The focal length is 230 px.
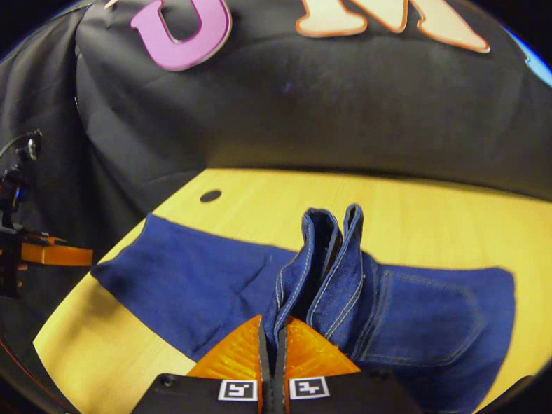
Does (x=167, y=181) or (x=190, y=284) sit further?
(x=167, y=181)

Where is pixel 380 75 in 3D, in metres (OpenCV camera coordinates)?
(0.162, -0.235, 0.263)

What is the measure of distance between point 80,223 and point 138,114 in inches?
19.80

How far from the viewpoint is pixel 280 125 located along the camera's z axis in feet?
1.351

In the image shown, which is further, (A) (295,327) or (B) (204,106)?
(B) (204,106)

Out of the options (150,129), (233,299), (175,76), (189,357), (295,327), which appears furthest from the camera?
(150,129)

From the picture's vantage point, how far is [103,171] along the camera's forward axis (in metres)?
0.644

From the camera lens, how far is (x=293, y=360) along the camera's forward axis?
3.12 inches

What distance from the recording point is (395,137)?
1.089ft

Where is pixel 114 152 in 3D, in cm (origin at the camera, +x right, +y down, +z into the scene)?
(-55.3, -22.6, 60.7)

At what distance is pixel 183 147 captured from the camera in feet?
1.790

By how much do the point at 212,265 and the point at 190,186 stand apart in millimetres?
308

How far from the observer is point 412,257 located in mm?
243

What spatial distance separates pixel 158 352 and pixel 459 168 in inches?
21.96

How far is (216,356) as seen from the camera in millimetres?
80

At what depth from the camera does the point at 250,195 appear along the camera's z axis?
1.447ft

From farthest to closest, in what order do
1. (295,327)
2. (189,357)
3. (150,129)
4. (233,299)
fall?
(150,129) → (233,299) → (189,357) → (295,327)

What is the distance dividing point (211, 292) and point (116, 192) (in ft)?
2.352

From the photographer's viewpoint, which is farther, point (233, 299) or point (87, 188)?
point (87, 188)

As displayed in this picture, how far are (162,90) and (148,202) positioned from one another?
0.475m

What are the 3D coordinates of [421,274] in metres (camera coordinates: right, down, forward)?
(0.170, 0.086, 0.209)

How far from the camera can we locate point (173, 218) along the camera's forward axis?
0.417 meters

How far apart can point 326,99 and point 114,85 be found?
0.591 m
